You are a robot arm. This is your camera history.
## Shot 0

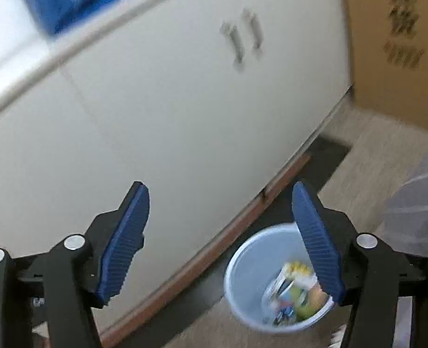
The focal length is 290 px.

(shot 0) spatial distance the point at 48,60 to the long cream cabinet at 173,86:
26.1 cm
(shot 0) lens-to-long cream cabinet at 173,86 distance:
56.5 cm
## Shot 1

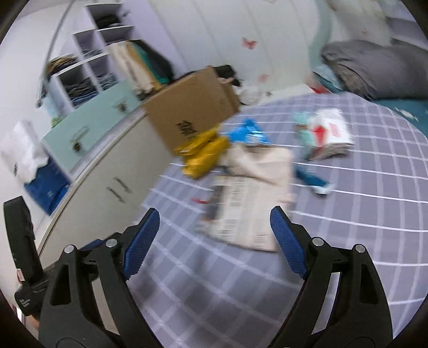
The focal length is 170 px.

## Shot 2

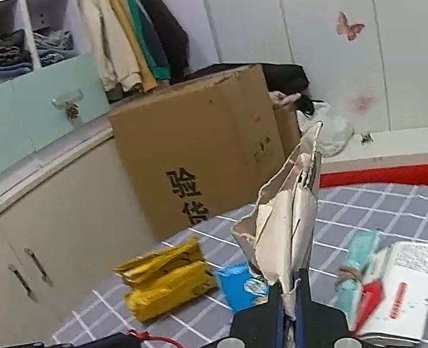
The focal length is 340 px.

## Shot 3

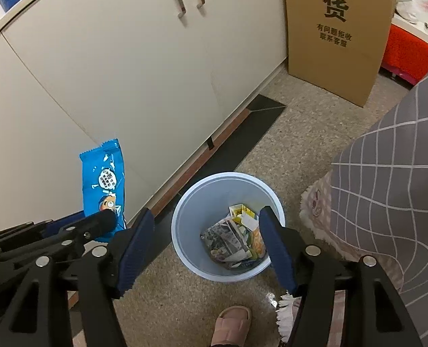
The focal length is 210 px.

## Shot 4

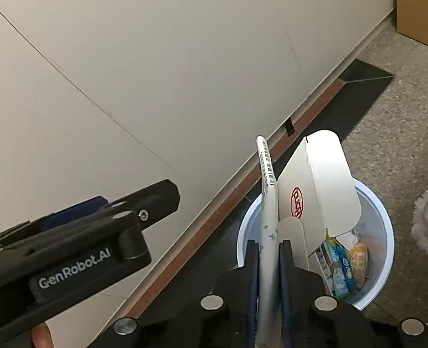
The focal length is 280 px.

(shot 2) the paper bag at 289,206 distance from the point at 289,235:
1.3 cm
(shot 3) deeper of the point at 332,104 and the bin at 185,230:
The point at 332,104
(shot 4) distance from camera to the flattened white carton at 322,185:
12.0 cm
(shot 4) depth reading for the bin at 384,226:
35.2 cm
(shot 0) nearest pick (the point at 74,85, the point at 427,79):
The point at 74,85
